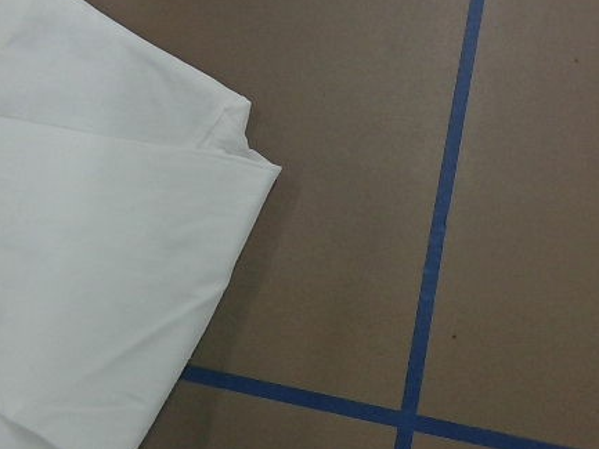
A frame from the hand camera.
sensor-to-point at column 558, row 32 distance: 458mm
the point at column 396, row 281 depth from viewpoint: 420mm
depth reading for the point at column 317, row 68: 451mm
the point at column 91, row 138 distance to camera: 436mm
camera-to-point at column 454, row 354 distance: 410mm
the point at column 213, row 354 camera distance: 408mm
